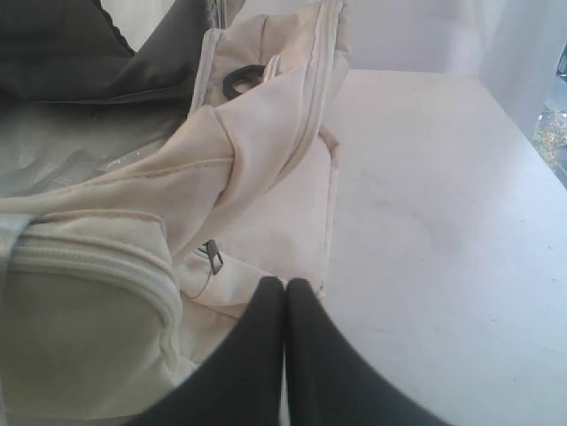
The 3D distance between point (260, 186) and point (223, 99) comes to 82 millimeters.
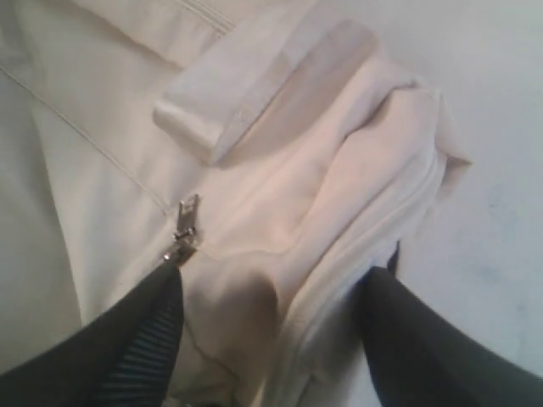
The 3D distance between point (450, 390) and point (500, 232) comes to 252 millimeters.
